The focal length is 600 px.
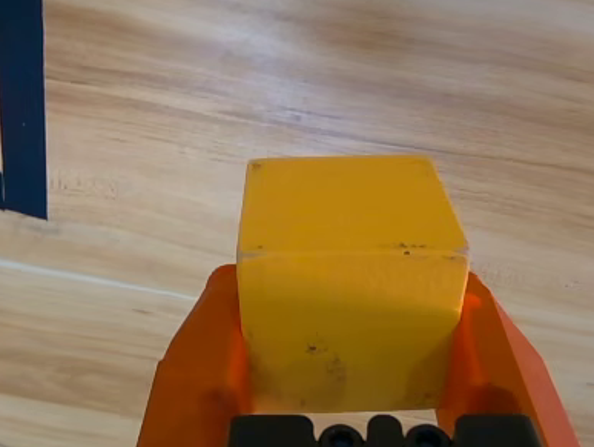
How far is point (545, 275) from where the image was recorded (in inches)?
10.91

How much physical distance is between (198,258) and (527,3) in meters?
0.177

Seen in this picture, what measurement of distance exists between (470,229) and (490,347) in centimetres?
16.7

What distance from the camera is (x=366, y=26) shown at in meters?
0.233

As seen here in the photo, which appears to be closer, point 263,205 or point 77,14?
point 263,205

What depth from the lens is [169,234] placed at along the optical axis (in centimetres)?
28.2

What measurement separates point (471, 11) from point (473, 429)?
18.8 cm

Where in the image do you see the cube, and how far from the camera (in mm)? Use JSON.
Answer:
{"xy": [352, 281], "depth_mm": 113}

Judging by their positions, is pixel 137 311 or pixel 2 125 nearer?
pixel 2 125

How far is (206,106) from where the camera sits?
0.830ft

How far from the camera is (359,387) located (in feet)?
0.422

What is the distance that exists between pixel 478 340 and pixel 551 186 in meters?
0.167

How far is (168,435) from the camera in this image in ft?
0.308

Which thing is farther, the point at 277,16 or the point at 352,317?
the point at 277,16

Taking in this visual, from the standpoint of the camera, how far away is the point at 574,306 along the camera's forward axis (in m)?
0.284

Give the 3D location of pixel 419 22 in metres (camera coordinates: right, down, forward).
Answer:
(0.047, -0.076, 0.231)

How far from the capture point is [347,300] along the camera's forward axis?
11.5cm

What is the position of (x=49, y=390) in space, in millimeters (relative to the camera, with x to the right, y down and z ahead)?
(-138, 94, 335)
